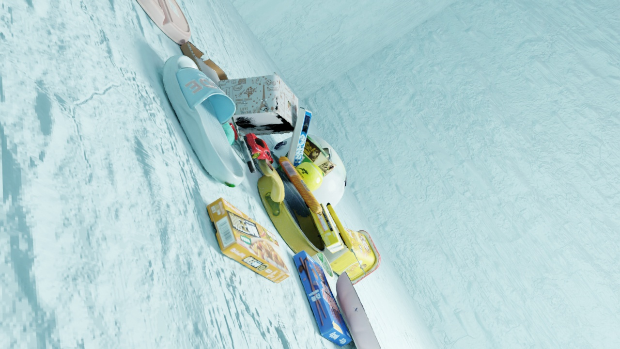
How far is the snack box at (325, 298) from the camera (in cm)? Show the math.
Opposite edges: (300, 251), (340, 345)
Real span ≈ 18.0 cm
Apparent span = √((340 - 300)² + (345 - 251)²) = 102 px
Focal length ≈ 440 px
Distance = focal length × real span / apparent span = 440 × 18.0 / 102 = 77.6 cm
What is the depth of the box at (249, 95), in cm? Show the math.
Opposite edges: (184, 54), (296, 97)
Real span ≈ 25.7 cm
Apparent span = √((296 - 184)² + (97 - 54)²) = 120 px
Distance = focal length × real span / apparent span = 440 × 25.7 / 120 = 94.2 cm
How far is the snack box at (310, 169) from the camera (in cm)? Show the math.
Opposite edges: (283, 140), (340, 198)
Real span ≈ 18.9 cm
Apparent span = √((340 - 283)² + (198 - 140)²) = 81 px
Distance = focal length × real span / apparent span = 440 × 18.9 / 81 = 102.7 cm
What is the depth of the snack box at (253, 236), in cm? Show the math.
Opposite edges: (209, 215), (289, 272)
Real span ≈ 13.4 cm
Apparent span = √((289 - 209)² + (272 - 215)²) = 98 px
Distance = focal length × real span / apparent span = 440 × 13.4 / 98 = 60.2 cm
